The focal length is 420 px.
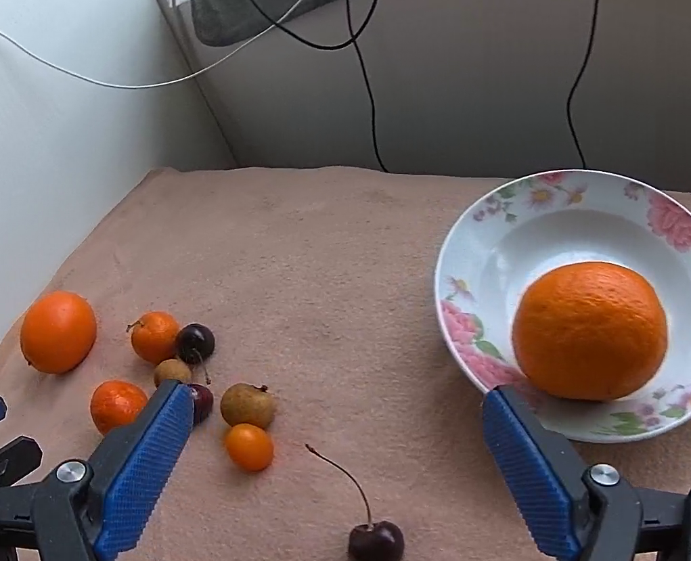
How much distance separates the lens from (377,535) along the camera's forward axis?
14.6 cm

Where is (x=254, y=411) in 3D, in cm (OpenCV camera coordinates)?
(-4.8, 6.9, 20.9)

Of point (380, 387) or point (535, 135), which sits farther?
point (535, 135)

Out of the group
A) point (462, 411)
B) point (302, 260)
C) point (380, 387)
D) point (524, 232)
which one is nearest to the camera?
point (462, 411)

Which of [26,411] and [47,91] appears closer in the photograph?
[26,411]

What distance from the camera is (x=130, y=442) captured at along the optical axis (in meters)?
0.078

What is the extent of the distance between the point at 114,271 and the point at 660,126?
0.576 m

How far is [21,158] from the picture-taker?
1.099 feet

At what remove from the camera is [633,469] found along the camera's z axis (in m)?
0.145

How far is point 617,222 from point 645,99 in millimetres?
210

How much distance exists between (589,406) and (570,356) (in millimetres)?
39

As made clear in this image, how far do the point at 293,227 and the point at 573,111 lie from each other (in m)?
0.307

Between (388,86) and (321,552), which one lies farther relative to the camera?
(388,86)

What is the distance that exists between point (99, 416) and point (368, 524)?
0.540 ft

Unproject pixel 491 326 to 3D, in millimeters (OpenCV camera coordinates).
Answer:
(75, 24, 206)

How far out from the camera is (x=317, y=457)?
0.197 meters

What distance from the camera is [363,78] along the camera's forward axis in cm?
43.1

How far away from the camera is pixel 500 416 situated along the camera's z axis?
9.8cm

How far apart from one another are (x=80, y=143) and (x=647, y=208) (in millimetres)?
555

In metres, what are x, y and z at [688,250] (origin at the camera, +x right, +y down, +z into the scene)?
(0.207, -0.017, 0.187)

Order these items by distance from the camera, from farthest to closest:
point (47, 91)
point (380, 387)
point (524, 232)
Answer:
point (47, 91) > point (524, 232) > point (380, 387)

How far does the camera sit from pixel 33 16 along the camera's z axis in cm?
29.3

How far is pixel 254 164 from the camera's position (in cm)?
61.9
